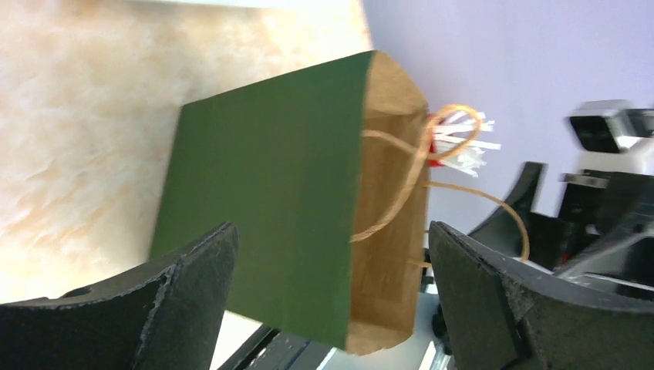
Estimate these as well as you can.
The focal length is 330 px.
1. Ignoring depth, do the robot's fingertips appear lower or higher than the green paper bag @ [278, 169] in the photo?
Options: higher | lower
lower
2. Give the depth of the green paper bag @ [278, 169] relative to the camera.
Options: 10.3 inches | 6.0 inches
10.3 inches
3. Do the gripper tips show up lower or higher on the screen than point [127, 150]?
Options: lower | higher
lower
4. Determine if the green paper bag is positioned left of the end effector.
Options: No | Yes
Yes
